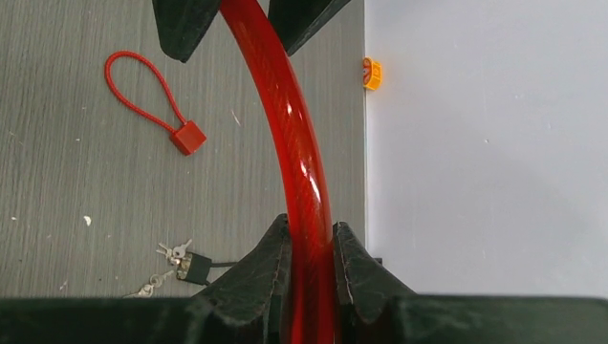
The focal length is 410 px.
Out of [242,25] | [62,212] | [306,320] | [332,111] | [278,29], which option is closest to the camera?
[306,320]

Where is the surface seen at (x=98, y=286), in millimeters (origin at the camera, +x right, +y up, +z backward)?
(-210, -117, -430)

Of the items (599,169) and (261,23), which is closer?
(261,23)

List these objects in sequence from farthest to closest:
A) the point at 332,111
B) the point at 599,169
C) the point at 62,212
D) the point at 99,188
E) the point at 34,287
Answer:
the point at 332,111 > the point at 599,169 > the point at 99,188 > the point at 62,212 > the point at 34,287

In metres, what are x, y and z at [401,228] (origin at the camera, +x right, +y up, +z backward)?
(0.189, -0.110, -0.794)

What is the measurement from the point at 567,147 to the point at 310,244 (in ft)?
2.166

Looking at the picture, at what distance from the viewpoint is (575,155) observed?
0.616 metres

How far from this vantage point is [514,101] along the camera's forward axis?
0.690 m

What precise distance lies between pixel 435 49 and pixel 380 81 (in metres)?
0.130

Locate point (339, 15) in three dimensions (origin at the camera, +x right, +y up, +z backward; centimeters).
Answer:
(7.3, 31.6, -83.7)

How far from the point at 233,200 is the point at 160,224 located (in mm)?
113

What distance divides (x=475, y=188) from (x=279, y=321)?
0.706 metres

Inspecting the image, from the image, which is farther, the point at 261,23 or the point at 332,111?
the point at 332,111

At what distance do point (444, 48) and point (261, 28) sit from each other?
75.1 cm

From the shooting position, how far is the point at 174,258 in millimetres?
495

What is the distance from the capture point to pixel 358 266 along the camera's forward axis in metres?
0.094

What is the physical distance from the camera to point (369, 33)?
91.8cm

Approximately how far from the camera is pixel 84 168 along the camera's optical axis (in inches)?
17.13

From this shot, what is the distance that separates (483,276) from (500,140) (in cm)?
23.3

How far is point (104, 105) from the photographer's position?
0.459 meters

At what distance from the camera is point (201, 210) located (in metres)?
0.533

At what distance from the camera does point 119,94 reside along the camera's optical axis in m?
0.468

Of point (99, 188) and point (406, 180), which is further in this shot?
point (406, 180)
